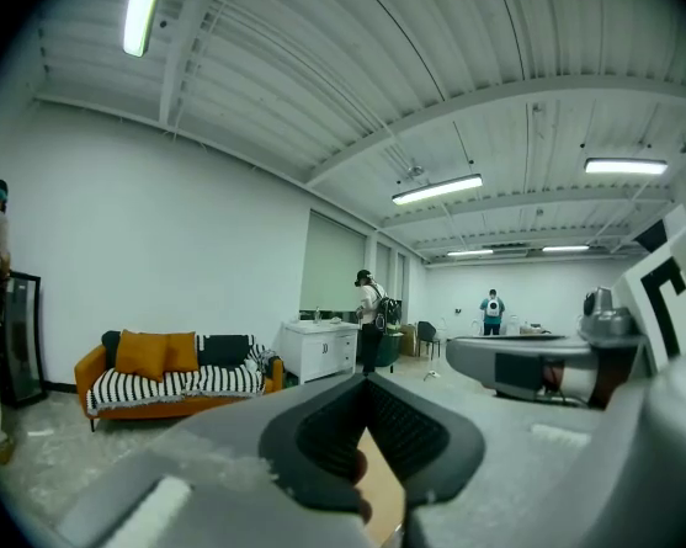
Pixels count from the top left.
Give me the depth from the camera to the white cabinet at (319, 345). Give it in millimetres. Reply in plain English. The camera sees the white cabinet at (319, 345) at a depth of 2188 mm.
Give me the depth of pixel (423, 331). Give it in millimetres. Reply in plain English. The camera sees pixel (423, 331) at a depth of 3565 mm.
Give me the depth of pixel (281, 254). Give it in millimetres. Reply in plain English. The camera sees pixel (281, 254) at a depth of 2467 mm.
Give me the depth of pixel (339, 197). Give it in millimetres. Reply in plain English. The camera sees pixel (339, 197) at a depth of 3017 mm.
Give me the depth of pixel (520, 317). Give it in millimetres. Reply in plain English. The camera sees pixel (520, 317) at a depth of 3607 mm.
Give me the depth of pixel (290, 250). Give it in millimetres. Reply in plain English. The camera sees pixel (290, 250) at a depth of 2564 mm.
